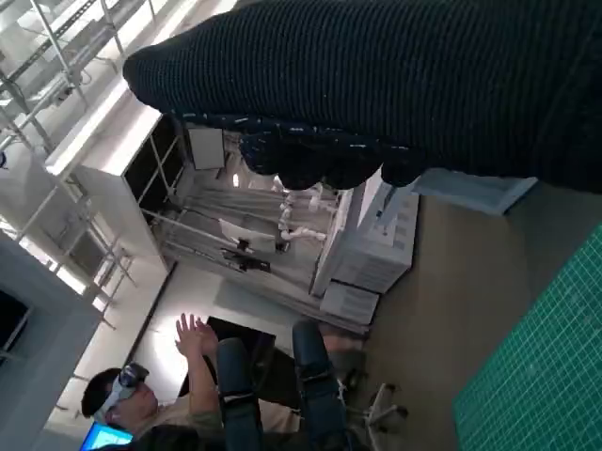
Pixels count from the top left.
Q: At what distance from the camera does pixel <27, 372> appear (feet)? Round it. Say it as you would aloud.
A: nine feet
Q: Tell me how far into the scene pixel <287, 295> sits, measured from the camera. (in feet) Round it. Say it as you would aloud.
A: fifteen feet
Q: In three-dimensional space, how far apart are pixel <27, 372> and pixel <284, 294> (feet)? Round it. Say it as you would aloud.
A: eight feet
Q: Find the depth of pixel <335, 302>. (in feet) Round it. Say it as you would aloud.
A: fourteen feet
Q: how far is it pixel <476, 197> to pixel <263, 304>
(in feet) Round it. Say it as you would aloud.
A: ten feet
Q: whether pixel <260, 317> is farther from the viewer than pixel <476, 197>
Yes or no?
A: yes
